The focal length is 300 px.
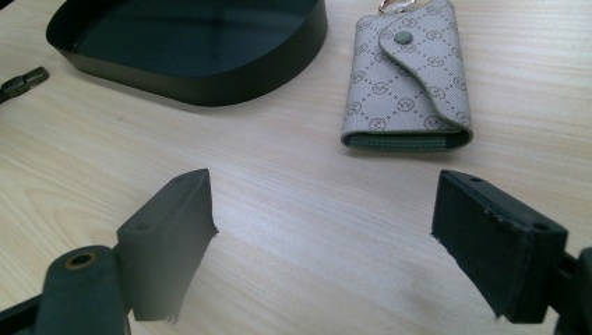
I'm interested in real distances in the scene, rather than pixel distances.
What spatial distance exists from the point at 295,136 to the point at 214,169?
5.5 cm

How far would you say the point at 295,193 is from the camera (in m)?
0.170

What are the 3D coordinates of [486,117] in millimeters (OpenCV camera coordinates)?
(107, -28, 169)

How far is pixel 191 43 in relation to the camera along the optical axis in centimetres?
27.3

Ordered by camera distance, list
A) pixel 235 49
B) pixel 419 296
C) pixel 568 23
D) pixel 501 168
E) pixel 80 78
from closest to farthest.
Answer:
pixel 419 296 → pixel 501 168 → pixel 568 23 → pixel 235 49 → pixel 80 78

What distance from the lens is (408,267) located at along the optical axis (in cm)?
13.7

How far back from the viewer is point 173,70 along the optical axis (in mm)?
258

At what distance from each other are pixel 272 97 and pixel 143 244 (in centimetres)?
16.6

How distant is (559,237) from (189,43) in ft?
0.950

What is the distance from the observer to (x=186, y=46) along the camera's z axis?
27.3 cm

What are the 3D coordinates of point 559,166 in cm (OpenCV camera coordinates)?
(12.8, 0.0, 14.6)

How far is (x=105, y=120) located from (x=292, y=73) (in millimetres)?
156

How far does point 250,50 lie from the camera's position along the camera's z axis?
0.247m

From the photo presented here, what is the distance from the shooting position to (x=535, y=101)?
16.7 cm

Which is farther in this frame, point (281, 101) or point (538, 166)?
point (281, 101)

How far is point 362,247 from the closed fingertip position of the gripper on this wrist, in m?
0.052

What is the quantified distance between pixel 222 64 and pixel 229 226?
5.58 inches

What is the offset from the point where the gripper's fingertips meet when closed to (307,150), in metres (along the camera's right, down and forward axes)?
(-0.001, -0.017, 0.072)

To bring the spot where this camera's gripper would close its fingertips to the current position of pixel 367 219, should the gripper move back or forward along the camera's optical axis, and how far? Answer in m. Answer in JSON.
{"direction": "forward", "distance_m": 0.041}

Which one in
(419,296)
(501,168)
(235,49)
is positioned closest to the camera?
(419,296)

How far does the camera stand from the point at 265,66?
0.657ft

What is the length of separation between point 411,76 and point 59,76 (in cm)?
32.8

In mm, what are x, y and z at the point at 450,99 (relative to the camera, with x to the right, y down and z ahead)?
(76, -33, 148)

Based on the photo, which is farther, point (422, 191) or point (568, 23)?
point (568, 23)

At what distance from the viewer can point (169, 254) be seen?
2.73 inches

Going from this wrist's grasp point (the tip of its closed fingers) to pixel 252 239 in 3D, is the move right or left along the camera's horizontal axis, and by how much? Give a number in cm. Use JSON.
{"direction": "left", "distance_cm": 3.2}

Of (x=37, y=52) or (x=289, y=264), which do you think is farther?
(x=37, y=52)
